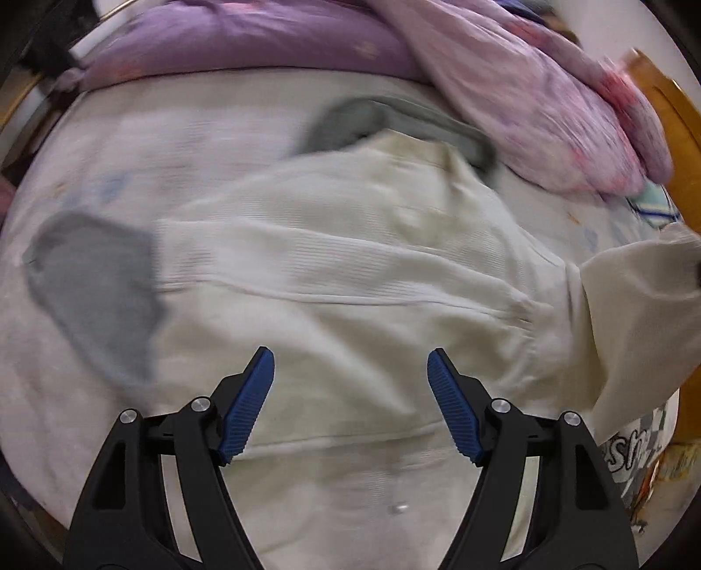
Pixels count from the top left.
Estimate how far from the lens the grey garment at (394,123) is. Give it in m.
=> 0.285 m
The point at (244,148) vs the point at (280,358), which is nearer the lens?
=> the point at (280,358)
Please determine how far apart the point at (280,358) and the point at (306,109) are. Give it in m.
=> 0.309 m
